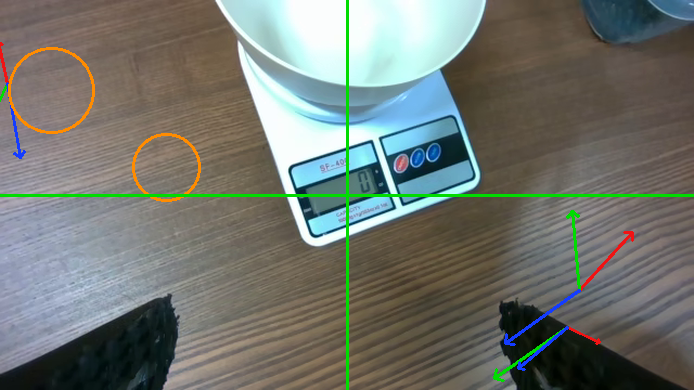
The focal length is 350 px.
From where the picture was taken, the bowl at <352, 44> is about 10.4 inches away.
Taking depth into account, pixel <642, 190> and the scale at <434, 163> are 8.5 inches apart.
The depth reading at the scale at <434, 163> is 10.9 inches.
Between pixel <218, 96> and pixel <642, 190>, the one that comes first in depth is pixel <218, 96>.
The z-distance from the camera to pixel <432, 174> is 10.8 inches.
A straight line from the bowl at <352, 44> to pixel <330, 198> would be 4.6 inches long.
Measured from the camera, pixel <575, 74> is 13.4 inches away.
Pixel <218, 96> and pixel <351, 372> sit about 9.2 inches from each other.
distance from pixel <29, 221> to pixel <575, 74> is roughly 18.6 inches
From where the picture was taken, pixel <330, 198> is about 10.1 inches away.
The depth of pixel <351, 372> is 10.1 inches.
